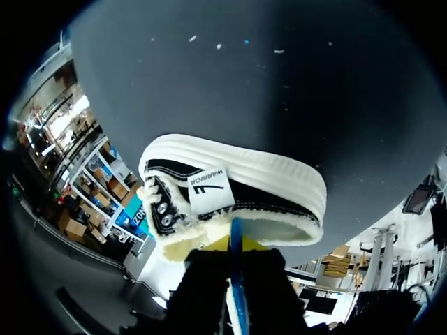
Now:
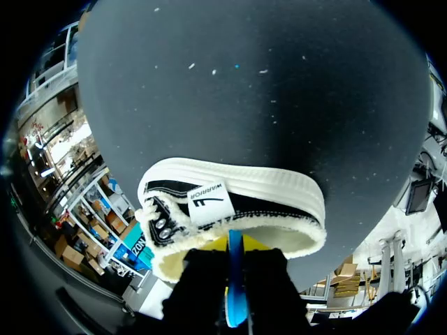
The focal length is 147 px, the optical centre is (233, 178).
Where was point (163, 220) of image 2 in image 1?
[165, 205]
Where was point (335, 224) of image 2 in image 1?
[334, 217]
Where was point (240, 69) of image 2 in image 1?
[250, 45]
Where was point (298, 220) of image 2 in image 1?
[298, 217]
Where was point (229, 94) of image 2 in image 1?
[236, 73]
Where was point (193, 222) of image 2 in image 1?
[193, 211]
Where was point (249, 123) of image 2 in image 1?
[257, 107]
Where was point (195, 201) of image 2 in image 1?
[195, 187]
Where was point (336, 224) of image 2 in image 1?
[334, 216]
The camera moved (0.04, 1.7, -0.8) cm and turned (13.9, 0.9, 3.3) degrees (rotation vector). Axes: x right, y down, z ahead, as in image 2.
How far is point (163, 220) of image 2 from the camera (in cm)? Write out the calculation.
Same point in image 1: (165, 205)
Lens distortion: too large to triangulate
Depth ≈ 12.1 cm
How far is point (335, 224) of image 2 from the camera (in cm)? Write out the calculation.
Same point in image 1: (334, 217)
Lens distortion: too large to triangulate
Depth ≈ 13.8 cm
